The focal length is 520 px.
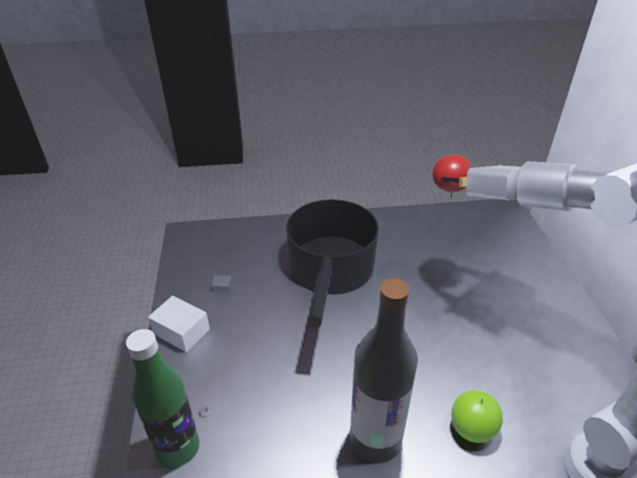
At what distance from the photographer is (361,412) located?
65.1 centimetres

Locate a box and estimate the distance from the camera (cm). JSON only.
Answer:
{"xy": [179, 323], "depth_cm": 85.1}

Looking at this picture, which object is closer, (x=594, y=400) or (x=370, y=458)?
(x=370, y=458)

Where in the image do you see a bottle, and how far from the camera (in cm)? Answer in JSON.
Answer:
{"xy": [383, 379], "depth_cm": 59.2}

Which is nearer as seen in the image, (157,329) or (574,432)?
(574,432)

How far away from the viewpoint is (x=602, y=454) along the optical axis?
628mm

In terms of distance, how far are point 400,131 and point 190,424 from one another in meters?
2.248

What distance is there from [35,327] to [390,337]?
59.29 inches

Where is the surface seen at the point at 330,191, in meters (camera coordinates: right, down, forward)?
(0.053, -0.210, 2.285)

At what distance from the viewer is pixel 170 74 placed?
7.058 ft

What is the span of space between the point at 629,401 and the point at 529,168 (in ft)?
1.019

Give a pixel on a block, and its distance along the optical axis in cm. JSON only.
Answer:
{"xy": [222, 284], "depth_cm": 95.9}

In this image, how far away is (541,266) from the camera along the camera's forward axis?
1.012m

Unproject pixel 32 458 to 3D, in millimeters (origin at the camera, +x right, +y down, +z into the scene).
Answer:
(-730, 562, 1370)

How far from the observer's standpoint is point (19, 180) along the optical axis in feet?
7.714

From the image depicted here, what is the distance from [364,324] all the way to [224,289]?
0.868 ft

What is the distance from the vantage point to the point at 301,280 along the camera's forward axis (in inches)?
37.95

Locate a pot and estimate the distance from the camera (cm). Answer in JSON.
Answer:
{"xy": [331, 238], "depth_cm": 107.4}

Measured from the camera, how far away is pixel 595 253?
3.268 ft

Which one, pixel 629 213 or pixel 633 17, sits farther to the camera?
pixel 633 17

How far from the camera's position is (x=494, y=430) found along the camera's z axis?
27.41 inches
